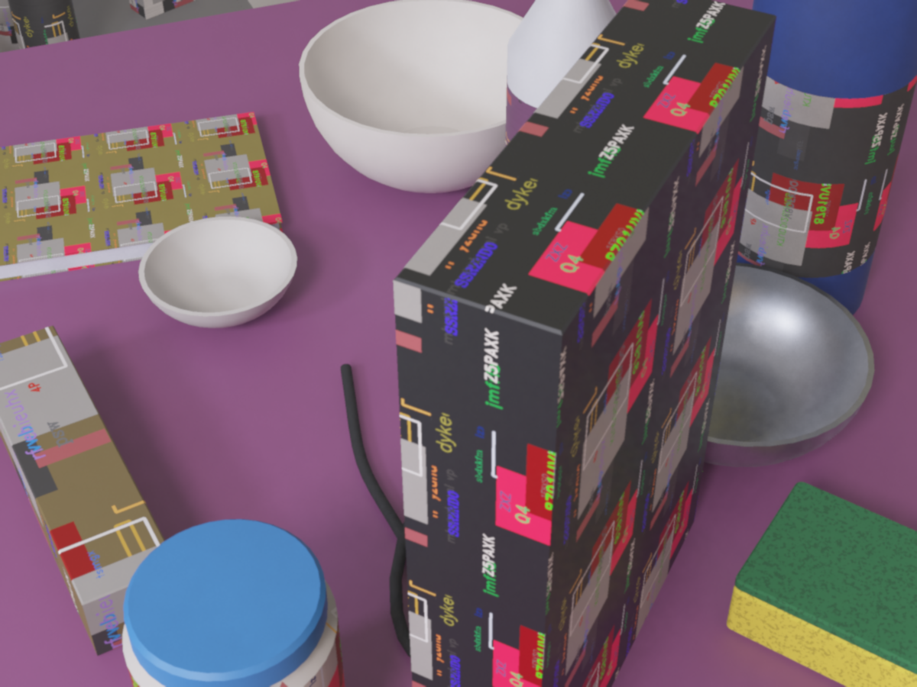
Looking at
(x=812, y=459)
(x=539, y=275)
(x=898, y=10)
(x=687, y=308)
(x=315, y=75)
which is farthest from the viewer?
(x=315, y=75)

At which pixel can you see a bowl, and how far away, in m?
[218,271], 0.844 m

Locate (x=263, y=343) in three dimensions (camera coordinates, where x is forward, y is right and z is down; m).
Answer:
(0.803, -0.110, 0.000)

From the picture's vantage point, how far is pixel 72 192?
888mm

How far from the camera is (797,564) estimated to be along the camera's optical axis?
639 mm

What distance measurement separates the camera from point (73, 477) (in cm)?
67.6

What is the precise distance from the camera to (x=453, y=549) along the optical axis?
47.4 centimetres

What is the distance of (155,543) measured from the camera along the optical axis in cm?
64.6

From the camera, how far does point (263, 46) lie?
1.039 metres

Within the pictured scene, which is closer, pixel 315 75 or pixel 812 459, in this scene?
pixel 812 459

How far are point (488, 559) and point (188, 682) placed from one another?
0.402 ft

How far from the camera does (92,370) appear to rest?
787 millimetres

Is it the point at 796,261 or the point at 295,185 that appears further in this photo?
the point at 295,185

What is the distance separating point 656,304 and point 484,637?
0.430 ft

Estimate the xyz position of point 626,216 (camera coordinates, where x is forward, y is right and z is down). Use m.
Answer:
(0.426, 0.050, -0.038)

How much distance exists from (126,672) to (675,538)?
0.851 ft

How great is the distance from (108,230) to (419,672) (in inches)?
16.77

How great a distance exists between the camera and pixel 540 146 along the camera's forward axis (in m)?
0.454
